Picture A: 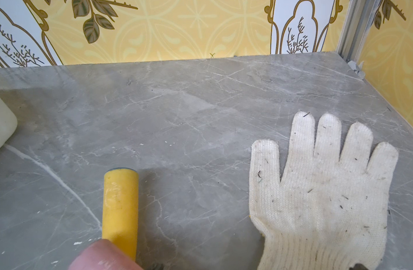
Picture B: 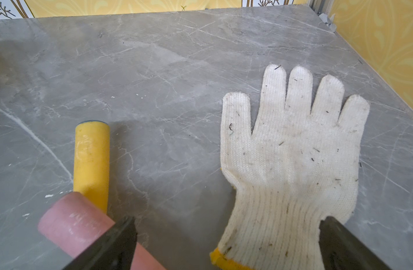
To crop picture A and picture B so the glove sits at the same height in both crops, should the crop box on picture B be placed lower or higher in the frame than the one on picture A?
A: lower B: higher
B
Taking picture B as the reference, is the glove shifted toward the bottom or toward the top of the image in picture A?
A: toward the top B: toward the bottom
B
